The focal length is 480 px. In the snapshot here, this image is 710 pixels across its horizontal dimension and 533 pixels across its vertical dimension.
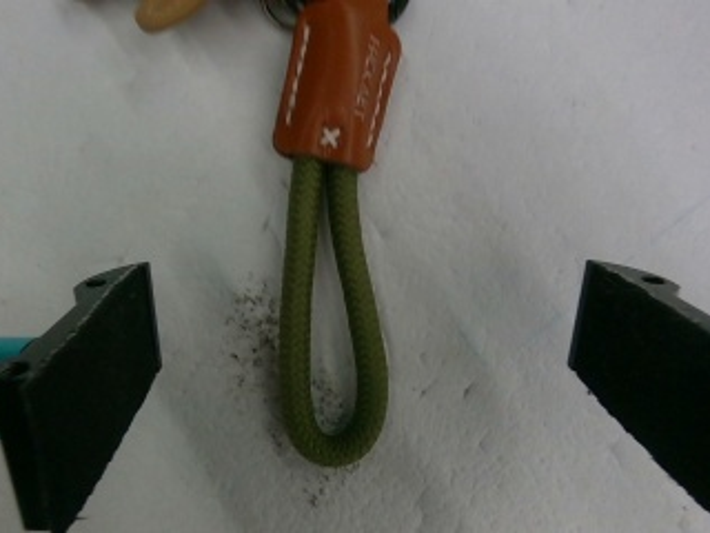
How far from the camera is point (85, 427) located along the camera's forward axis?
0.208ft

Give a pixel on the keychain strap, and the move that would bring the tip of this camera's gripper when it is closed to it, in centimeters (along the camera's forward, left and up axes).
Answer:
(333, 309), offset (0.1, 0.4, -0.4)

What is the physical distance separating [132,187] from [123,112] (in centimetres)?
1.8

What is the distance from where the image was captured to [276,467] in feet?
0.368

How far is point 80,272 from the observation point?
0.107m

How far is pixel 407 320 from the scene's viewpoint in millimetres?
116

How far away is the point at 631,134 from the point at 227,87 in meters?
0.099

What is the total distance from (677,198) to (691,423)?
0.072m

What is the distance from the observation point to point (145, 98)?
4.31 inches

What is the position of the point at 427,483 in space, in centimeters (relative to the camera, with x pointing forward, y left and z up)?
(11.6, -1.7, -5.1)

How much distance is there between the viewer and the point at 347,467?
11.4 centimetres

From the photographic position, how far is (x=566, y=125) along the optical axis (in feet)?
0.399

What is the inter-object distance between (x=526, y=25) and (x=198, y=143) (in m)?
0.084

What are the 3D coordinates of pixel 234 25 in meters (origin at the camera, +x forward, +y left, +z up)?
(0.112, 0.029, 0.057)

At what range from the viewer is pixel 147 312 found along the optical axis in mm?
85
